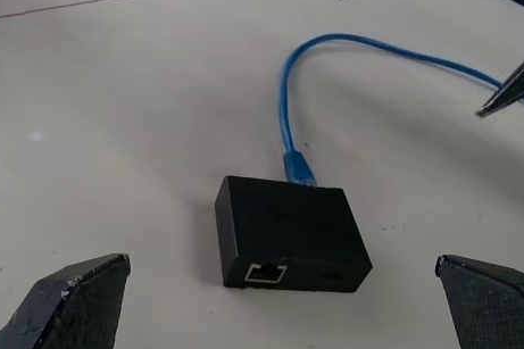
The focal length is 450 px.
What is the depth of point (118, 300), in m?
0.095
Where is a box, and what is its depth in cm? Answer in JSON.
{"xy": [290, 233], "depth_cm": 16.9}
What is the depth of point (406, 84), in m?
0.316
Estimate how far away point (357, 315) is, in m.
0.174
